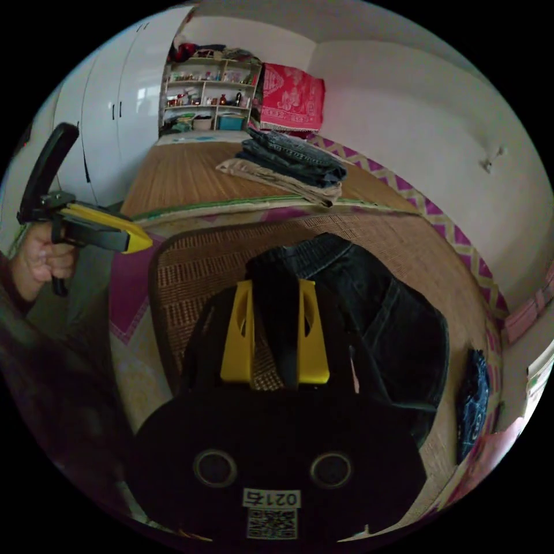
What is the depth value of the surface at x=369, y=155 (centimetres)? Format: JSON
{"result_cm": 176.5}
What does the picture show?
A fisheye view of a bedroom where hand-held grippers with yellow jaws are over a dark garment on a woven mat, with a pile of clothes, white cabinets and a shelf behind.
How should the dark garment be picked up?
Pinch a fold of the fabric firmly between the jaws and lift it slowly so it doesn't slip.
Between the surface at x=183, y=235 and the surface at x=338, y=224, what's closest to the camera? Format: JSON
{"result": "surface at x=183, y=235"}
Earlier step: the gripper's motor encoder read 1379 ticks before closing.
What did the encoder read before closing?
It read 1379 ticks.
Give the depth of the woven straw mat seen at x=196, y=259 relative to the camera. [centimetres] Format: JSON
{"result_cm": 31.5}
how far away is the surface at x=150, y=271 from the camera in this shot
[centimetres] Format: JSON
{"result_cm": 27.2}
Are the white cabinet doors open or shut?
Shut
